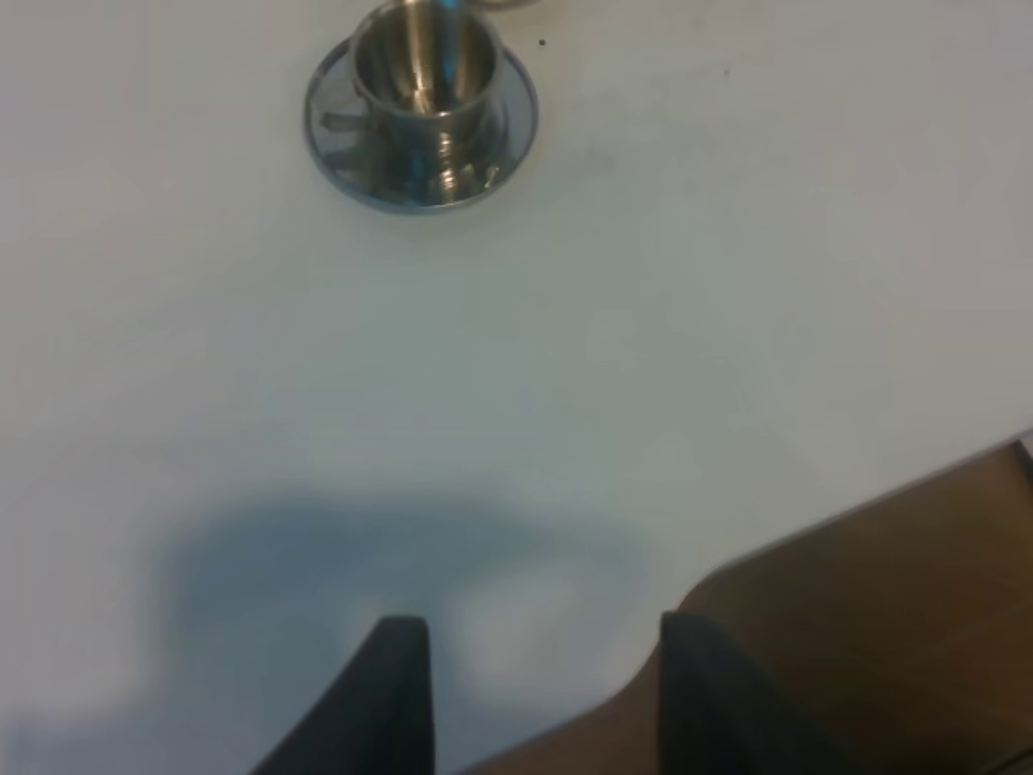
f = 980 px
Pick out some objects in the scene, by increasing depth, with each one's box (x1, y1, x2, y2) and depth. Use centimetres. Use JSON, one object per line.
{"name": "metal cup", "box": [349, 0, 502, 163], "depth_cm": 36.4}
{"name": "metal saucer", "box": [303, 40, 539, 213], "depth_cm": 37.0}

